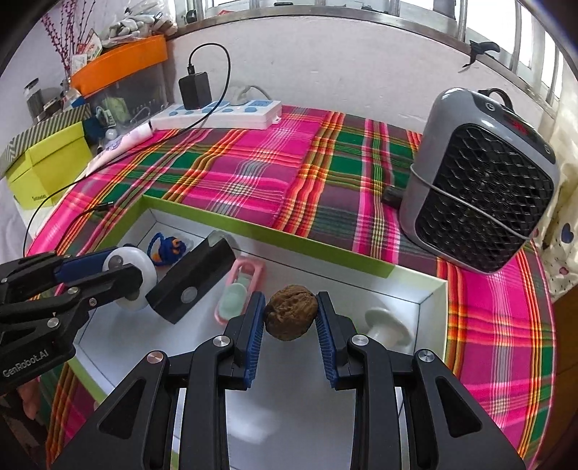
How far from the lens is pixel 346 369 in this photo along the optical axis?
0.07 metres

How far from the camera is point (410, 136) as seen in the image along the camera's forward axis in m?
0.30

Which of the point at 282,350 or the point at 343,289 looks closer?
the point at 282,350

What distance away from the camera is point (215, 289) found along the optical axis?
0.476 ft

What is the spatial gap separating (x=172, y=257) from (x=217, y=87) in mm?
467

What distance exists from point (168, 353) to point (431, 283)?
17.1cm

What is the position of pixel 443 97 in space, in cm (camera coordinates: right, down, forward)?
(9.7, -9.0, 9.0)

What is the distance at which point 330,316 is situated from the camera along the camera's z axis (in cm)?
9.4

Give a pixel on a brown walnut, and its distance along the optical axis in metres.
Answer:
(291, 316), 0.100 metres

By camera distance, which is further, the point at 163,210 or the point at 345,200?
the point at 345,200

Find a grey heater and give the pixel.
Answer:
(484, 181)

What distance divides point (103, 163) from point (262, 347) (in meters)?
0.39

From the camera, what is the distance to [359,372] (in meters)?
0.07

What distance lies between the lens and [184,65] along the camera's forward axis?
14.85 inches

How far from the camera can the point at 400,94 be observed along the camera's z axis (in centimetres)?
31.8

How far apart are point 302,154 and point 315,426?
26.0 centimetres

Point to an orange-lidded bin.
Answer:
[121,69]

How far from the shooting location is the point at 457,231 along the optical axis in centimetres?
12.3

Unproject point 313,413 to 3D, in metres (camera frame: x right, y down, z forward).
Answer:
(0.015, 0.097, 0.098)

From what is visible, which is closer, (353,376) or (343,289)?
(353,376)

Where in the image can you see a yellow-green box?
[47,163]
